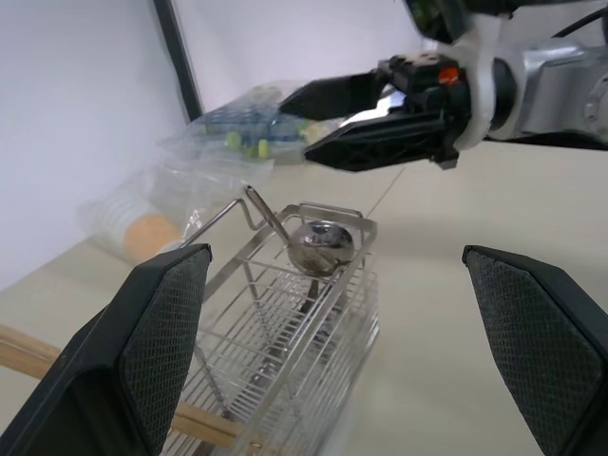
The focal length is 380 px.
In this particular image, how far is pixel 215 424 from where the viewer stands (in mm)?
201

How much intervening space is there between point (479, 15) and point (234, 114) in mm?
566

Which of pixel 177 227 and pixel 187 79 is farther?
pixel 187 79

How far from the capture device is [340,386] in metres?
0.311

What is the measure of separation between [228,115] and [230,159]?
0.391 feet

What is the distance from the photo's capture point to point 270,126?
67.4cm

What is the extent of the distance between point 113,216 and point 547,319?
533 mm

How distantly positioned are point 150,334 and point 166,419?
0.019 m

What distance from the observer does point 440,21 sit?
0.214m

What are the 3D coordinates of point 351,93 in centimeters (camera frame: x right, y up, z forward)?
(3.2, 9.2, 25.3)

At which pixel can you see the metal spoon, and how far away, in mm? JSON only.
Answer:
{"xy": [321, 244], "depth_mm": 241}

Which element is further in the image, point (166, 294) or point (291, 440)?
point (291, 440)

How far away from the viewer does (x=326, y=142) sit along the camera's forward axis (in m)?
0.186

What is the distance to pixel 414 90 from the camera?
20.7 centimetres

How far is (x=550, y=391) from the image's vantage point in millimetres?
67

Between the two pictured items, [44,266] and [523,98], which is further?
[44,266]

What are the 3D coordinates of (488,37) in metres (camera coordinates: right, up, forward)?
(0.099, 0.104, 0.200)

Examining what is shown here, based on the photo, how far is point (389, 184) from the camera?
58.2cm
